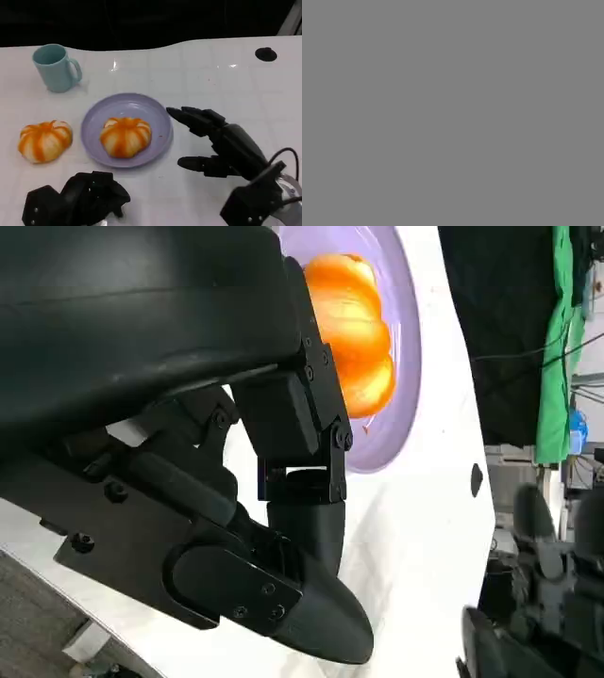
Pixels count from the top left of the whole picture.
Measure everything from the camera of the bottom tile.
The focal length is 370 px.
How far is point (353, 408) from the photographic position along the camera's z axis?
0.706ft

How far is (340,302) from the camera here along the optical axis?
19.6 centimetres

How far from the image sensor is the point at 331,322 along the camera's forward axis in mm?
195

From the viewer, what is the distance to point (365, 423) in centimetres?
30.2

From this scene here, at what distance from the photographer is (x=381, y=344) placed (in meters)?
0.213

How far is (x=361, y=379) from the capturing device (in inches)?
8.30

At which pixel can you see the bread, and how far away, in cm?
(353, 324), 20.1 cm

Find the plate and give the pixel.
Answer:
(408, 339)
